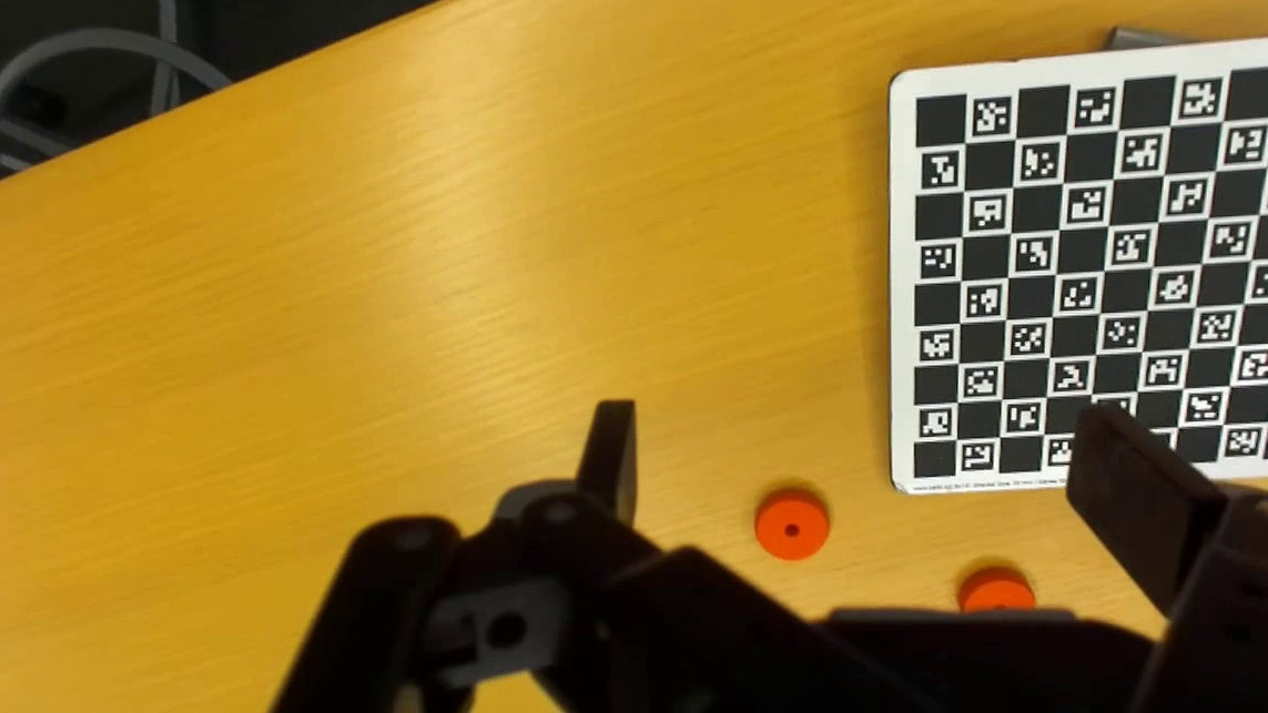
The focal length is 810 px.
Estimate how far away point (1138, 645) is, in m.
0.09
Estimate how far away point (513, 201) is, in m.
0.37
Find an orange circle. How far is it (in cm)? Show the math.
Pixel: (791, 520)
Endpoints: (754, 525), (829, 525)
Span in the image = 829 - 754 = 75 px
True span ~ 3.7 cm
Depth = focal length * true span / span in the image = 810 * 3.7 / 75 = 40.0 cm
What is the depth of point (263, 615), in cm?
45.7
